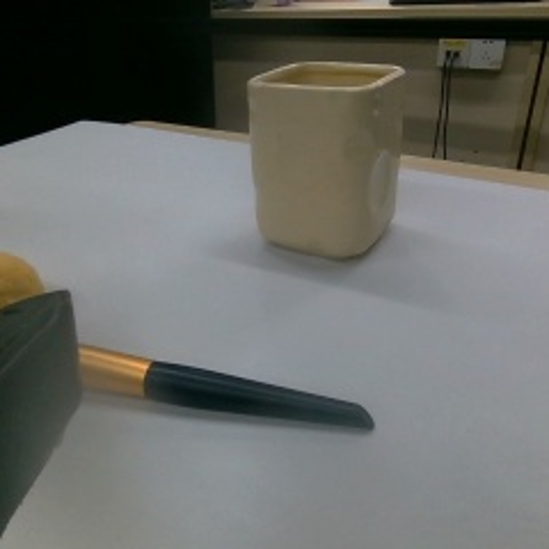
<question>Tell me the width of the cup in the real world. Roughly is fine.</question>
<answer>91 mm or so.</answer>
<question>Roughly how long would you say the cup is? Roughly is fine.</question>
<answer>close to 134 mm</answer>
